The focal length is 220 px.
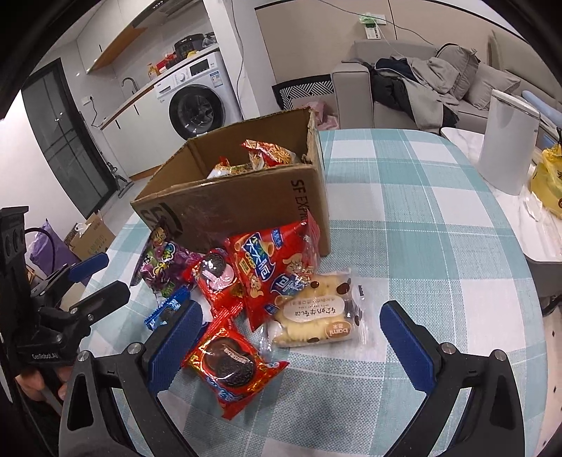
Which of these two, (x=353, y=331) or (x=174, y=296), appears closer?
(x=353, y=331)

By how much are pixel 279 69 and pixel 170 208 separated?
2361 mm

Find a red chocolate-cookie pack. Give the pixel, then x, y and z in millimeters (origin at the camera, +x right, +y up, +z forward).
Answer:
(230, 366), at (-52, -105, 158)

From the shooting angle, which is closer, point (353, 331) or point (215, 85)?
point (353, 331)

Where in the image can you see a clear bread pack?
[316, 313]

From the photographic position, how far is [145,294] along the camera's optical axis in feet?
0.91

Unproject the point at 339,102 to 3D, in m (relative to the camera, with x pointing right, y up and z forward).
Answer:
(0.303, 0.892, 1.131)

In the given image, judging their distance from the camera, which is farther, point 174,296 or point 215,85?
point 215,85

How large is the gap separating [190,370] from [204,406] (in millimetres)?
46

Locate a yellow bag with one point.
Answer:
[548,183]

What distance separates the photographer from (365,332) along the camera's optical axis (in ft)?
0.59

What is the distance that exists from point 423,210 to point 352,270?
147 mm

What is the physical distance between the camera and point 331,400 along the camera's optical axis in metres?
0.15

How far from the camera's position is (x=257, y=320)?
187 mm

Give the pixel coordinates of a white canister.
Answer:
(506, 144)

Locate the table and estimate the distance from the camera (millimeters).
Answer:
(422, 246), 228 millimeters

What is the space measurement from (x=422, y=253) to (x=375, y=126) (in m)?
1.27

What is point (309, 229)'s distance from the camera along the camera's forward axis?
0.530 ft

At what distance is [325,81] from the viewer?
5.266 feet

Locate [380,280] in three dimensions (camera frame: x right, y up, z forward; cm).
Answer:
(9.6, -4.0, 21.6)

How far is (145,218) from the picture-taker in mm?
233

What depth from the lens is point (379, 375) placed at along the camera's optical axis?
154 mm
